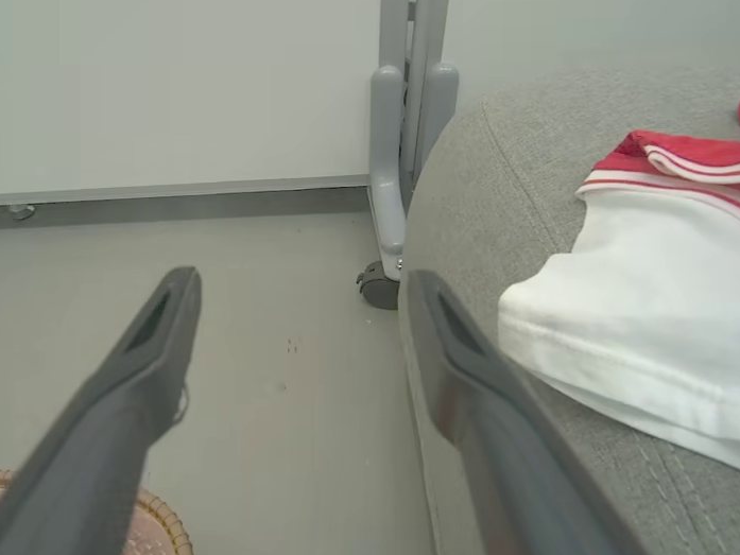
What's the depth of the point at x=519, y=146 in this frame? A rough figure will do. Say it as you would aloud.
thirty-three centimetres
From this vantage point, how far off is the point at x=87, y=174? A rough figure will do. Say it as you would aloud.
seventy centimetres
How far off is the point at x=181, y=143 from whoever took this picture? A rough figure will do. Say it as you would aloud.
sixty-eight centimetres
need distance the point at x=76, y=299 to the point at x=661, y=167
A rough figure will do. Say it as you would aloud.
sixty-seven centimetres
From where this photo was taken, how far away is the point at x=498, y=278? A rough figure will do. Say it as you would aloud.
twenty-nine centimetres
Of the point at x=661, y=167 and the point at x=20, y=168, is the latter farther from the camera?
yep
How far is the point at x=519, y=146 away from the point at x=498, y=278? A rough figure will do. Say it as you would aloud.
nine centimetres
